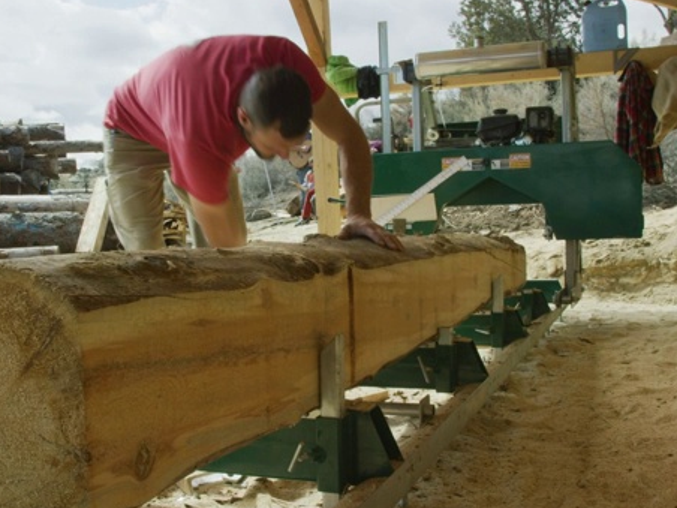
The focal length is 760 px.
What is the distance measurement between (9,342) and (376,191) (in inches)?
162

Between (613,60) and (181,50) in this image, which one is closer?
(181,50)

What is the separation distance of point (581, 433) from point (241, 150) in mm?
1603

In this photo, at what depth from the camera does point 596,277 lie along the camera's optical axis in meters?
7.00

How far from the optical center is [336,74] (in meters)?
5.57

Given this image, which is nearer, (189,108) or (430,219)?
(189,108)

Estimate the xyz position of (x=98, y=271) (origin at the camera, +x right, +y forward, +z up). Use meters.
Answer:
(-0.36, 1.12, -0.03)

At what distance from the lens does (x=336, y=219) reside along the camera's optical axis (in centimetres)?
592

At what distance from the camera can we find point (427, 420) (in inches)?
92.8

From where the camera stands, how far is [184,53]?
8.56ft

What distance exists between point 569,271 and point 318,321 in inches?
155

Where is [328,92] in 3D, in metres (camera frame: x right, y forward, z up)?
(-0.04, 2.86, 0.61)

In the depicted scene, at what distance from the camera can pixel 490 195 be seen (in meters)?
5.17

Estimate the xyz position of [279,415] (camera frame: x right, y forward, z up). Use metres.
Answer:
(-0.12, 1.54, -0.33)

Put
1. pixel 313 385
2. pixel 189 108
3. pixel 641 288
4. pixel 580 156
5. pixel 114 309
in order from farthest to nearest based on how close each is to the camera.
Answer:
1. pixel 641 288
2. pixel 580 156
3. pixel 189 108
4. pixel 313 385
5. pixel 114 309

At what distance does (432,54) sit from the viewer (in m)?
5.02

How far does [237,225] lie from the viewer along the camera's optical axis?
116 inches

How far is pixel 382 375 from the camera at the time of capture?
2.74m

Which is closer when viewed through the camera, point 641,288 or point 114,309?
point 114,309

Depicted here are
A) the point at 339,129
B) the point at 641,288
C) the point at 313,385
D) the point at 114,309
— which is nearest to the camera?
the point at 114,309

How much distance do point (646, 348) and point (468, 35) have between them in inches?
566

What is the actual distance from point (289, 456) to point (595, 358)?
2.80 m

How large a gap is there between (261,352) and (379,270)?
2.41ft
